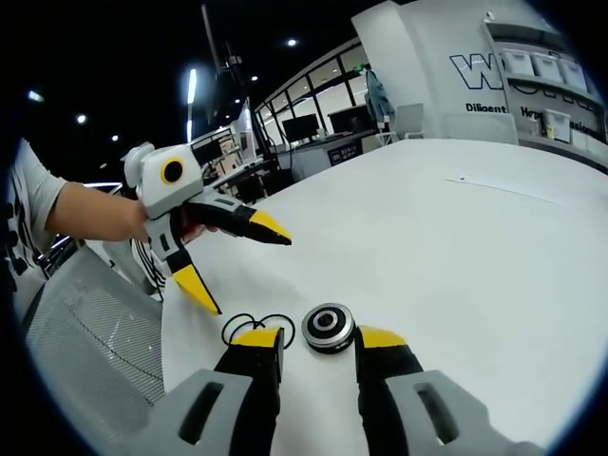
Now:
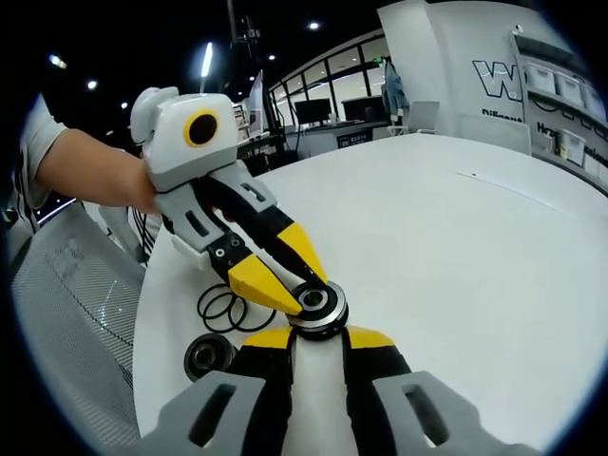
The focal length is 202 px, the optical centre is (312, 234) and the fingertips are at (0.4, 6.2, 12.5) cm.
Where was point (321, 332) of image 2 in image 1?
[333, 347]
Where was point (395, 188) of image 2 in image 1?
[388, 204]
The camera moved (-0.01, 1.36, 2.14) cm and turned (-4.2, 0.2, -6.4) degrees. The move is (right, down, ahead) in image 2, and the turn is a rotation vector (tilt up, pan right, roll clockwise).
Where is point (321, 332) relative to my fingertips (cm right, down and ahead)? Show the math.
Same point in image 1: (333, 347)
Lens distortion: too large to triangulate
Depth ≈ 11.5 cm
Right of the camera ≈ 0.5 cm
Down from the camera ≈ 6.1 cm
Offset = (right, down, depth) − fingertips = (0.5, 6.1, 11.5) − (0.4, 6.2, 12.5) = (0.1, -0.1, -1.0) cm
Between the fingers? yes
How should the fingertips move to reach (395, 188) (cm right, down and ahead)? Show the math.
Same point in image 1: (388, 204)
Lens distortion: too large to triangulate
Depth ≈ 30.2 cm
Right of the camera ≈ 13.4 cm
Down from the camera ≈ -7.4 cm
Offset = (right, down, depth) − fingertips = (13.4, -7.4, 30.2) − (0.4, 6.2, 12.5) = (13.0, -13.6, 17.7) cm
Between the fingers? no
